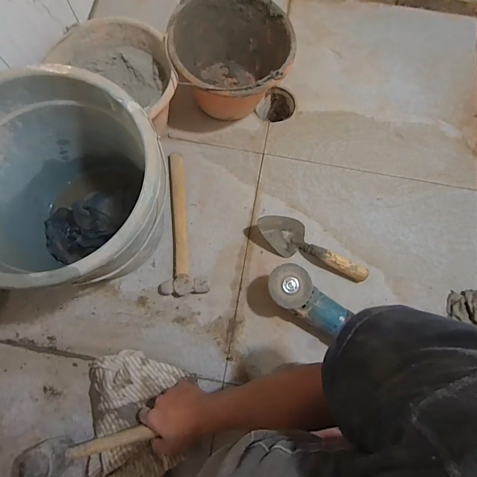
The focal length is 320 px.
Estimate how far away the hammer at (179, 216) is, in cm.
69.3
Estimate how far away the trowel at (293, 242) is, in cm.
66.9
